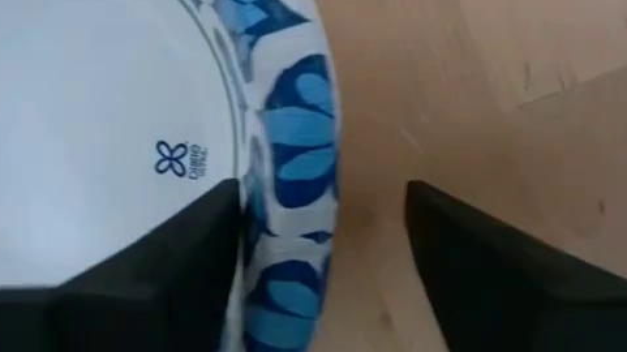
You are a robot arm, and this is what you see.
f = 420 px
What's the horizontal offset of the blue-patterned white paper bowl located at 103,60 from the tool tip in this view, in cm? left by 6.6
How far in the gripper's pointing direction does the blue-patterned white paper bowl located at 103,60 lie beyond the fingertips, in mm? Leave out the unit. 27
